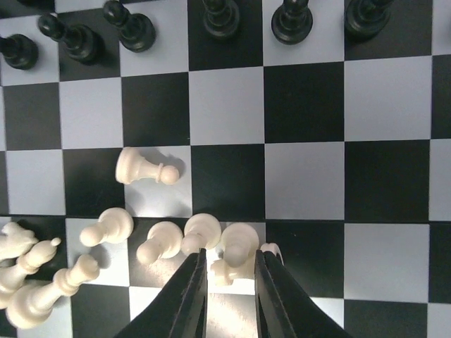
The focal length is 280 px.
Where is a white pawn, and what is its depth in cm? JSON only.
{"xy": [134, 167], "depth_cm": 11.0}
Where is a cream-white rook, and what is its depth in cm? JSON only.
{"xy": [30, 306], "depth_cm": 12.0}
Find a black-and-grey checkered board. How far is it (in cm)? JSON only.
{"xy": [315, 141], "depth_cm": 11.1}
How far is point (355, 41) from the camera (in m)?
0.106
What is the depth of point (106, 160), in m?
0.126
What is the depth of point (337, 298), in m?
0.113
